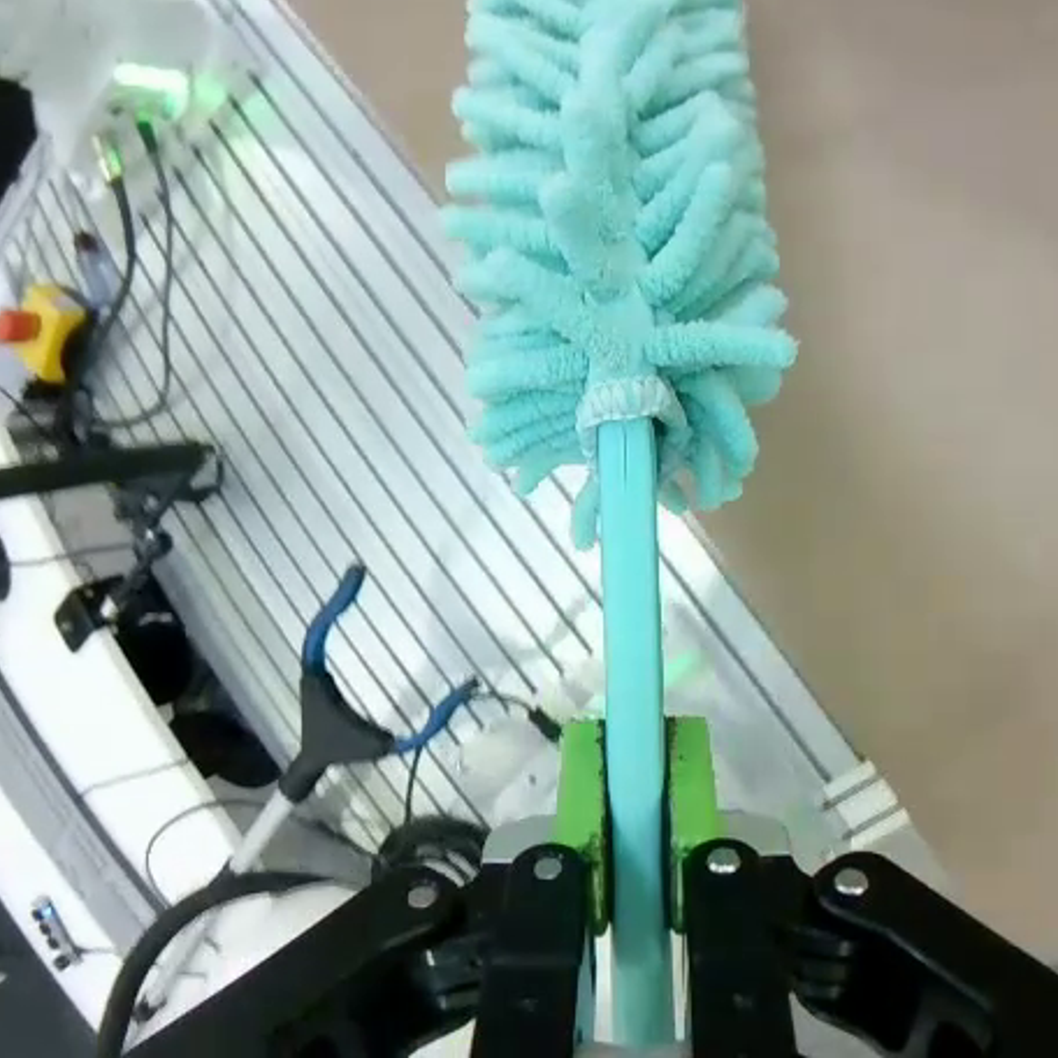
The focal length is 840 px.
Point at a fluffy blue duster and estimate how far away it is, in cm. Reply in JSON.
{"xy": [606, 212], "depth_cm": 12.9}
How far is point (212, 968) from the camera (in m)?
0.679
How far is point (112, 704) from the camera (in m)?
0.667
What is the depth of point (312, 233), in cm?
63.3
